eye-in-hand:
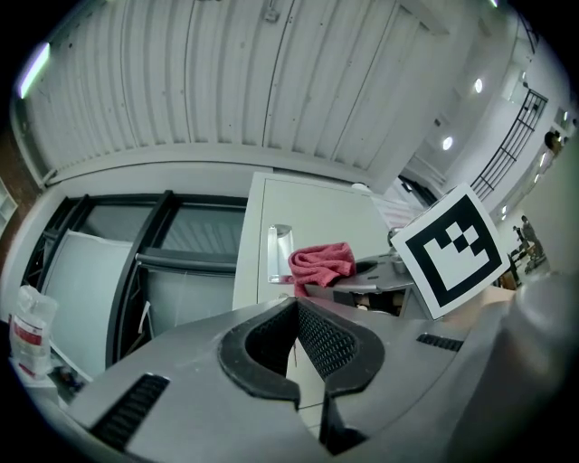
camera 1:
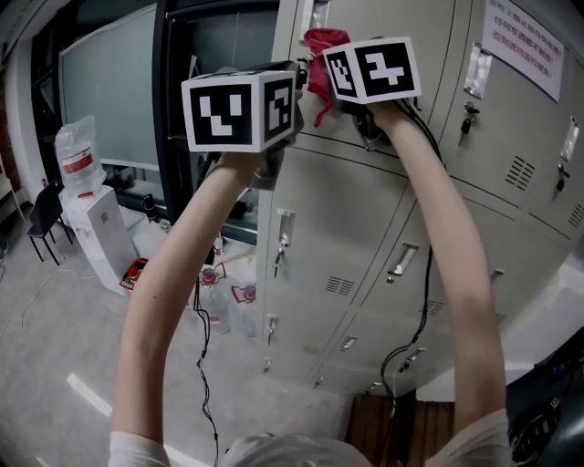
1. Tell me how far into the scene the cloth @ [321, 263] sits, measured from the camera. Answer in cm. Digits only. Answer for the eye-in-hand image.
14.1
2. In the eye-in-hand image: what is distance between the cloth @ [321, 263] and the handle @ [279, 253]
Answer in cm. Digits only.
8.8
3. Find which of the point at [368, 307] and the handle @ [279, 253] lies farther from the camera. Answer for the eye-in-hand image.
handle @ [279, 253]
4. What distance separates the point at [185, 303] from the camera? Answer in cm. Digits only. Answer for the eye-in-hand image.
68.4
